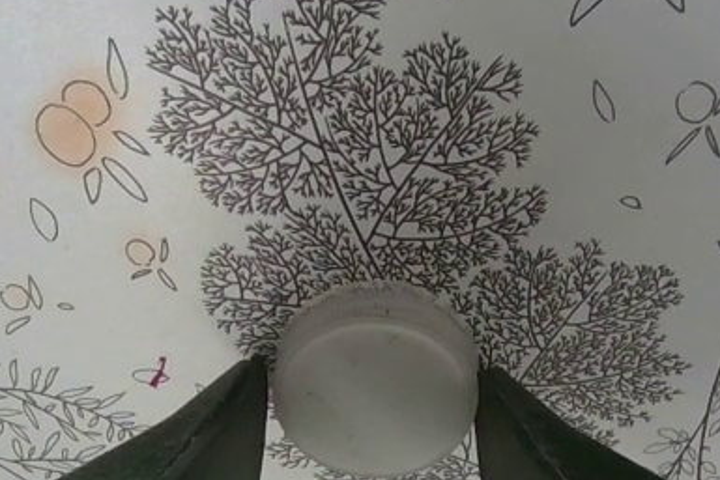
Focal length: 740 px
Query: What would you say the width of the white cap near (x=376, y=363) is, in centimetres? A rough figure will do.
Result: 4
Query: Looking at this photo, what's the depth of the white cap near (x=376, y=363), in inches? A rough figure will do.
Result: 5
